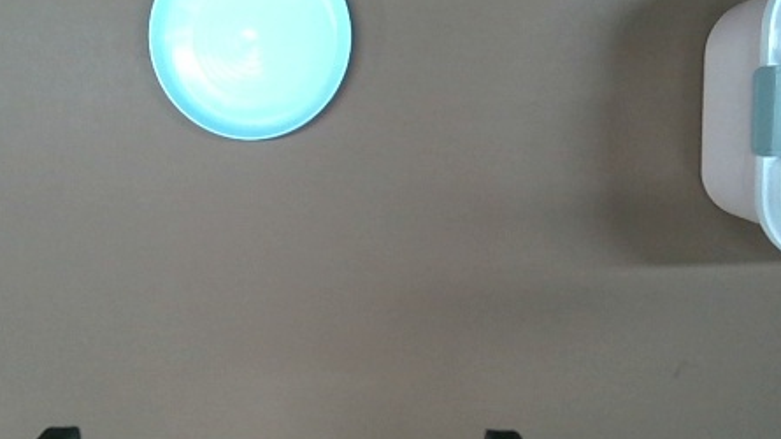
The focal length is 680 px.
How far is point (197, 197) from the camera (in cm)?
65.8
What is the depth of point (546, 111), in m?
0.640
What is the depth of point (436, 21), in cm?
63.1
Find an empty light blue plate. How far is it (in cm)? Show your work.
Position in the image: (248, 34)
Endpoints: (148, 35), (351, 35)
Size in pixels = 351 - 148 = 203 px
Real size ~ 18.6 cm
Distance = focal length * real size / size in pixels = 680 * 18.6 / 203 = 62.3 cm
